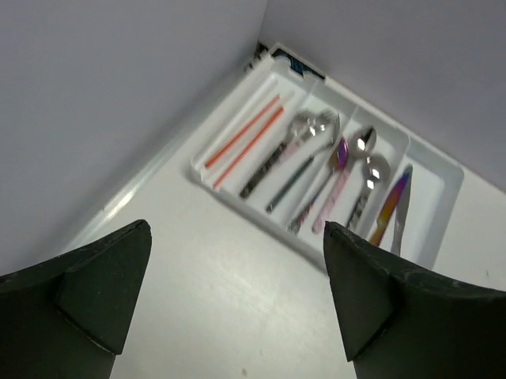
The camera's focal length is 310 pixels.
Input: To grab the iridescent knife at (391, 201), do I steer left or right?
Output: right
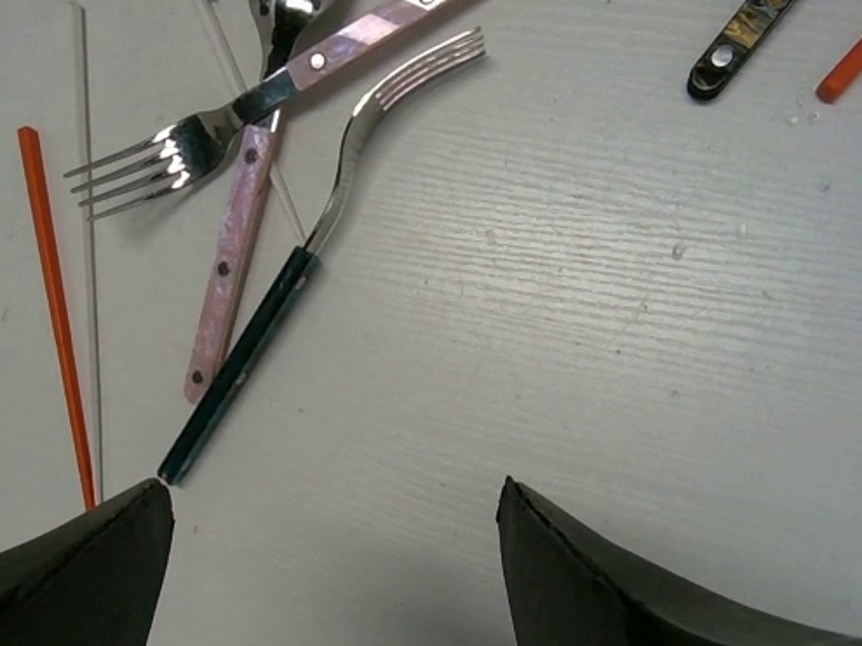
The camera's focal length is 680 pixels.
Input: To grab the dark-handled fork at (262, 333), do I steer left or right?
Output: left
